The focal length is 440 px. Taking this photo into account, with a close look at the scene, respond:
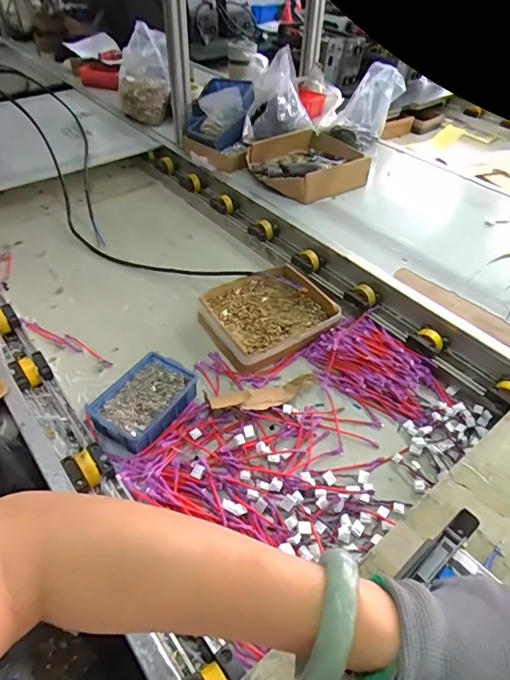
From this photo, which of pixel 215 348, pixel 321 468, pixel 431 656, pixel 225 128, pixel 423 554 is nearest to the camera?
pixel 431 656

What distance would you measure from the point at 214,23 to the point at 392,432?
6.604ft

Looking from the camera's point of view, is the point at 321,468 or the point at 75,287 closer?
the point at 321,468

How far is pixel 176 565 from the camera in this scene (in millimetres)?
229

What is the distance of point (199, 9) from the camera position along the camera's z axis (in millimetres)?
1859

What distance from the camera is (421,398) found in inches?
27.94

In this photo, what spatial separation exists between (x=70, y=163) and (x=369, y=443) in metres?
0.95

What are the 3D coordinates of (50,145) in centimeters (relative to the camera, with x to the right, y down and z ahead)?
(-49.4, -47.1, 106.9)

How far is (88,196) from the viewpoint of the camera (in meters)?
1.08

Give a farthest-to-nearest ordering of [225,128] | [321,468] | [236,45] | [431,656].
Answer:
1. [236,45]
2. [225,128]
3. [321,468]
4. [431,656]

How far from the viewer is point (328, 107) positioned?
4.178 feet

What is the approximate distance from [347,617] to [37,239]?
3.394 ft

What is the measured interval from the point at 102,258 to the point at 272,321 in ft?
1.50

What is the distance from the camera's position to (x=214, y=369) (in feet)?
2.53

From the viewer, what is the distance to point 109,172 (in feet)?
3.77

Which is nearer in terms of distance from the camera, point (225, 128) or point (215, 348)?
point (215, 348)

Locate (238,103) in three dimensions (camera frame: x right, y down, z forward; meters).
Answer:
(-0.042, -0.600, 1.121)

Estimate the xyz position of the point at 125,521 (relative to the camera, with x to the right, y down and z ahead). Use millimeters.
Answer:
(-69, 97, 237)

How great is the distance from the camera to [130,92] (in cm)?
121.8

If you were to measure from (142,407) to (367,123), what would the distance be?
3.339 ft

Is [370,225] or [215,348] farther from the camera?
[370,225]

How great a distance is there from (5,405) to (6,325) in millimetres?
212

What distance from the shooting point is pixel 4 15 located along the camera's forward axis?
1.85 m
